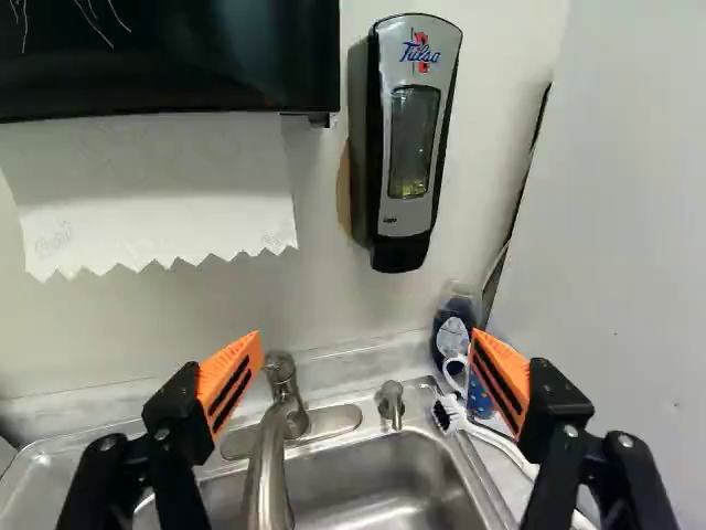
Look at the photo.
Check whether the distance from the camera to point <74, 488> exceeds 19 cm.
no
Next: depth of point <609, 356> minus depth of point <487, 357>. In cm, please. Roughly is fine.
By about 17 cm.
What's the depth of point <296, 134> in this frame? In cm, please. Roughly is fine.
36 cm from the camera.
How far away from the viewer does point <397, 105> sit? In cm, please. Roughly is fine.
About 29 cm from the camera.
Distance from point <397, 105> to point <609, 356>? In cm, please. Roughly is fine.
My estimate is 40 cm.
